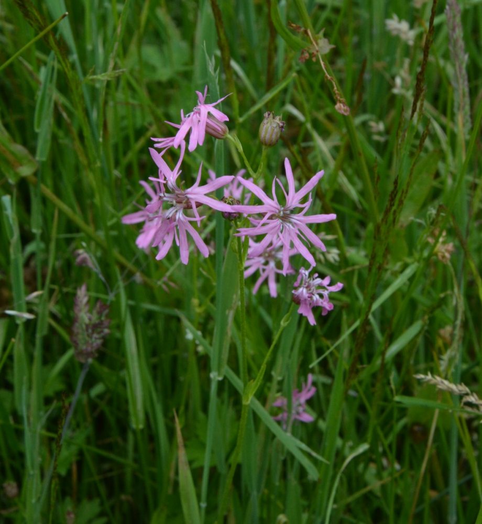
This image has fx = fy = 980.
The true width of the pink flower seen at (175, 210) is 40 mm.
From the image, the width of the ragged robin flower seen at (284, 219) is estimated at 31 mm.
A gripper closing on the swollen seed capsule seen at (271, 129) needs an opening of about 8 mm.
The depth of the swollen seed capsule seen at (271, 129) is 320 mm.
